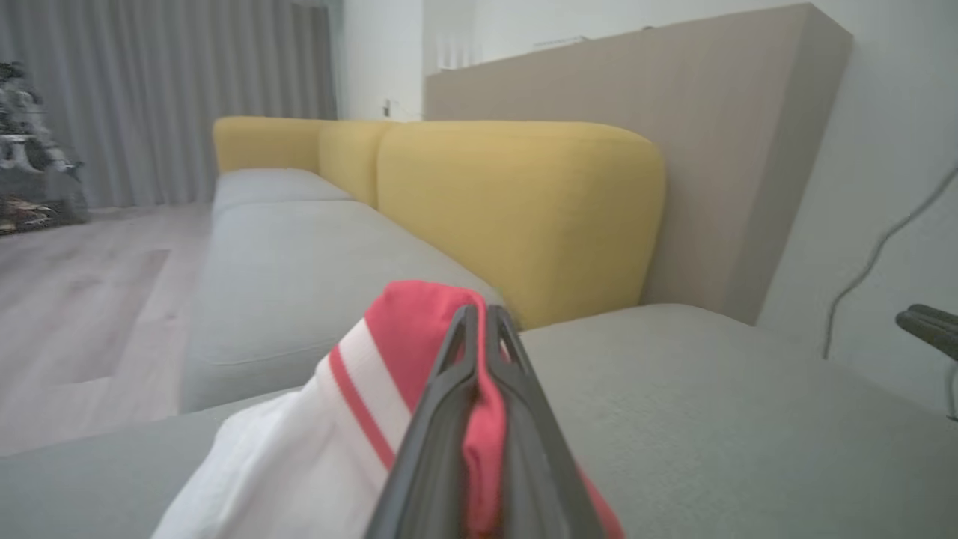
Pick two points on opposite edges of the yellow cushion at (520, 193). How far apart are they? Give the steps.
Physical size ≈ 44.0 cm
Edges: (519, 322), (522, 122)
Size in pixels = sqrt((522 - 519)^2 + (322 - 122)^2) = 200 px
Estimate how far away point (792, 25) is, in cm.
57.7
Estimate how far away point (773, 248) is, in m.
0.80
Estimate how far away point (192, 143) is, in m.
2.85
